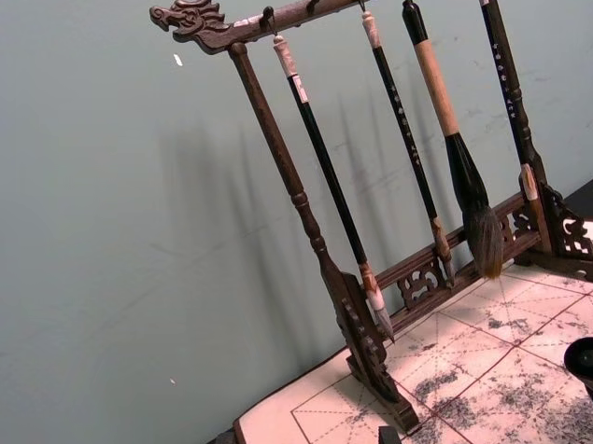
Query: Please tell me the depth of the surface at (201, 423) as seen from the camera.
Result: Around 38.5 centimeters.
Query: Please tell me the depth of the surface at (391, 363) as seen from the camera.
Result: Around 32.9 centimeters.
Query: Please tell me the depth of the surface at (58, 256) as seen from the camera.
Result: Around 32.7 centimeters.
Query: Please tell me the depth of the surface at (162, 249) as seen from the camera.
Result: Around 35.4 centimeters.
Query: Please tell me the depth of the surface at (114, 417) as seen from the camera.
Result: Around 36.0 centimeters.
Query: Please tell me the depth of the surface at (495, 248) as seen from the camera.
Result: Around 31.5 centimeters.
